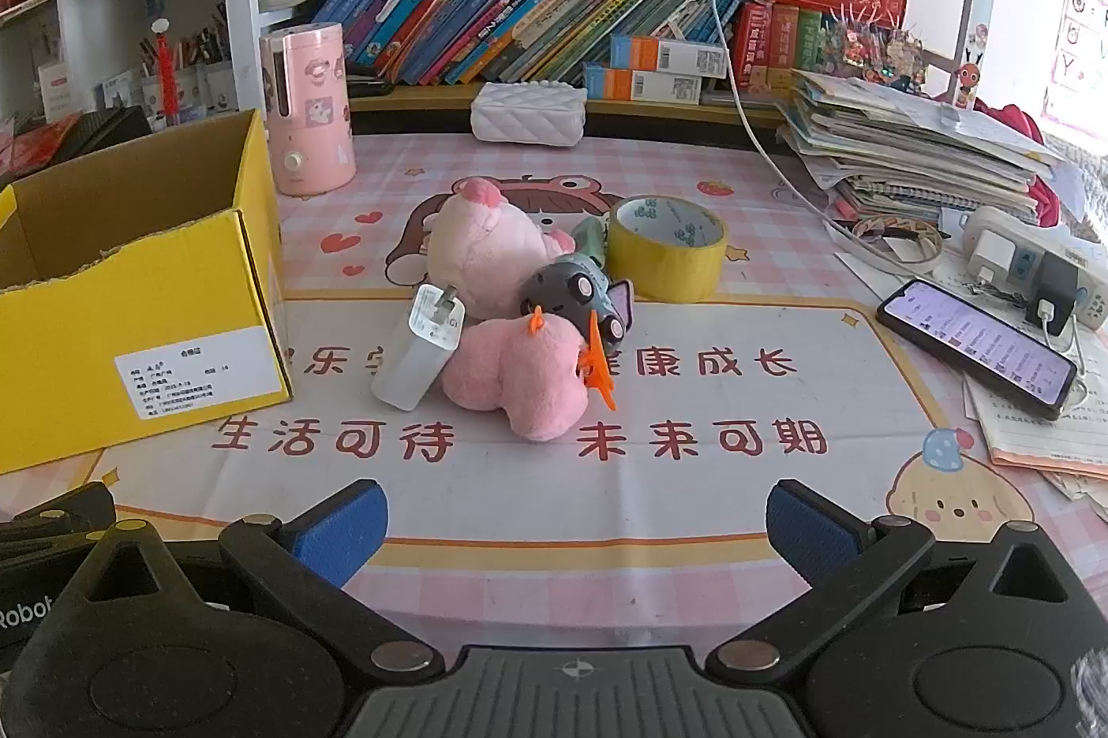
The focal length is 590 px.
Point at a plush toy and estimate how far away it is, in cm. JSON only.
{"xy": [483, 246], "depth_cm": 31.9}
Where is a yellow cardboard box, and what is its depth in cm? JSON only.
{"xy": [123, 307], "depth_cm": 22.3}
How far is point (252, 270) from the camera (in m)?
0.25
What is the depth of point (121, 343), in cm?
23.1
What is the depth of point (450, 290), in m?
0.29
